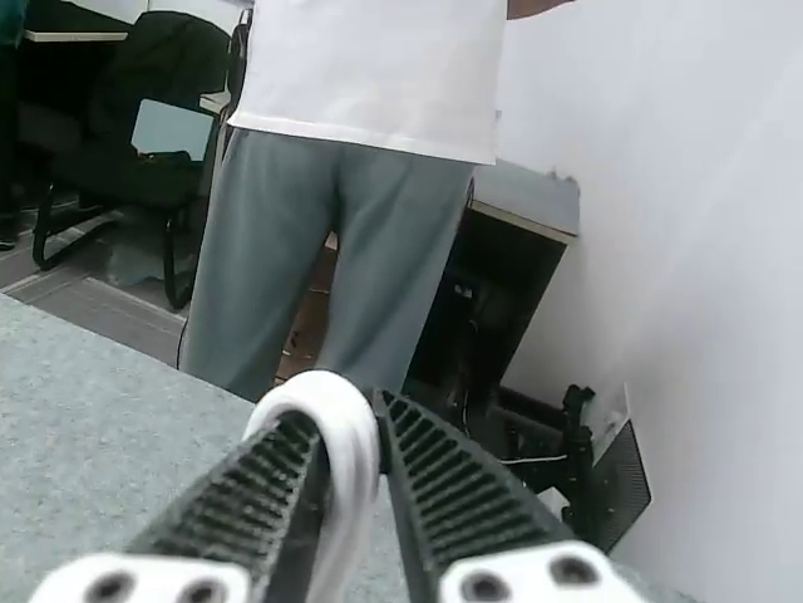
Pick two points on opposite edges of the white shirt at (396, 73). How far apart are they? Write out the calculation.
True span ~ 34.3 cm
Edge pixels: (248, 62), (496, 82)
Span in pixels = sqrt((496 - 248)**2 + (82 - 62)**2) = 249 px
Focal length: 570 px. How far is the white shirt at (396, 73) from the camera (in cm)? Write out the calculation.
Distance = focal length * true span / span in pixels = 570 * 34.3 / 249 = 78.5 cm
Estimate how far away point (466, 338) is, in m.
1.667
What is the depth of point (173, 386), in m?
0.568
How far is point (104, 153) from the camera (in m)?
1.676
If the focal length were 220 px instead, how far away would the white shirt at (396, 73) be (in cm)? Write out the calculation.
Distance = focal length * true span / span in pixels = 220 * 34.3 / 249 = 30.3 cm
